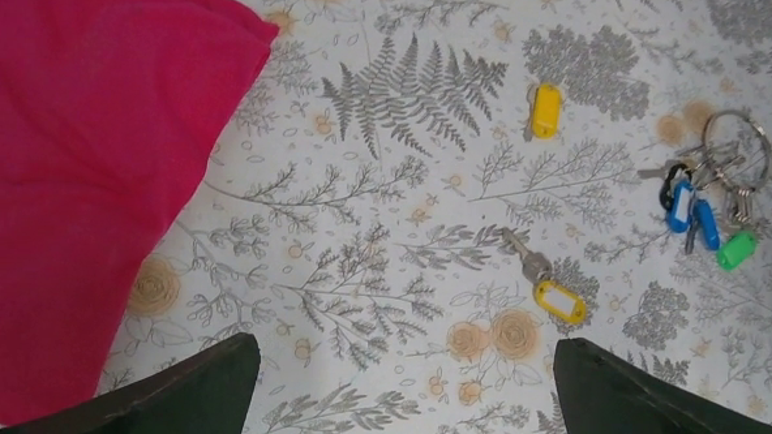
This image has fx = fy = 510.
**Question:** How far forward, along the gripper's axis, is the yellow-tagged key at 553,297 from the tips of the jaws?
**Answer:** ~16.8 centimeters

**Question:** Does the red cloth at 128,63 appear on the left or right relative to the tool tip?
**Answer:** left

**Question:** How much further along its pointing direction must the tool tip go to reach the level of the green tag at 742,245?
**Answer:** ~24.6 centimeters

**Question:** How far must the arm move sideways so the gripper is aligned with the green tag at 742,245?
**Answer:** right 30.9 centimeters

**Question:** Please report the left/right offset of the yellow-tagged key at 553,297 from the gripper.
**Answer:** right 11.3 centimeters

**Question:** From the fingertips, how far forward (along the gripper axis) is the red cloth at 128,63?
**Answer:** ~22.3 centimeters

